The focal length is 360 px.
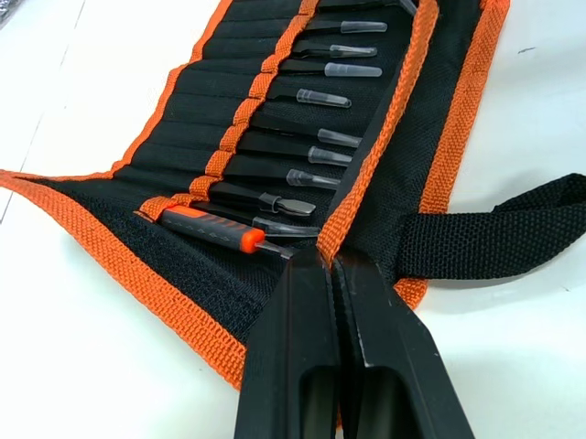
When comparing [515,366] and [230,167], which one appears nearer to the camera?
[515,366]

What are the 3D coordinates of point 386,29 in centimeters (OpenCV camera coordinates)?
(4.5, -8.9, 17.0)

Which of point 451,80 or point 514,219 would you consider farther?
point 451,80

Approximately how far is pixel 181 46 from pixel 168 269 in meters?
0.189

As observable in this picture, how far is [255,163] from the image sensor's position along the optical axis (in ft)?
0.506

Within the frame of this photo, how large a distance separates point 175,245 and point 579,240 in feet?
0.407

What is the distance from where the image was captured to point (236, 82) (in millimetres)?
187

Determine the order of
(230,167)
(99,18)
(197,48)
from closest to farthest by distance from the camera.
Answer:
(230,167) → (197,48) → (99,18)

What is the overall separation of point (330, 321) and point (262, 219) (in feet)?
0.260

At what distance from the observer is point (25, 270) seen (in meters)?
0.192

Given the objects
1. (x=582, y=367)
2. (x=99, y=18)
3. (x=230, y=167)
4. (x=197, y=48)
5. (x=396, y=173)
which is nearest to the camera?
(x=582, y=367)

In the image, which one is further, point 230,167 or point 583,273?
point 230,167

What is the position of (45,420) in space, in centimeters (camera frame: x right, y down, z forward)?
(-9.8, 8.1, 14.2)

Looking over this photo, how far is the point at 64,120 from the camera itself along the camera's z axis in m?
0.260

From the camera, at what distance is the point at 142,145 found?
7.22 inches

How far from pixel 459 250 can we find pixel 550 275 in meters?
0.027

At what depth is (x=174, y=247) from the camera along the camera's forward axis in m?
0.123

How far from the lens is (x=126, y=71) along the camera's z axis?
0.259 m

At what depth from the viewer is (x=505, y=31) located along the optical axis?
144mm

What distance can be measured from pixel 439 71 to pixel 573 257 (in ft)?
0.261

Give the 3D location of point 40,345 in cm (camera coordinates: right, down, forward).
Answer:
(-11.5, 5.8, 16.3)

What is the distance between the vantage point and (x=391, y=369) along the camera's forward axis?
56mm

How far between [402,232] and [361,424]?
6.3 centimetres
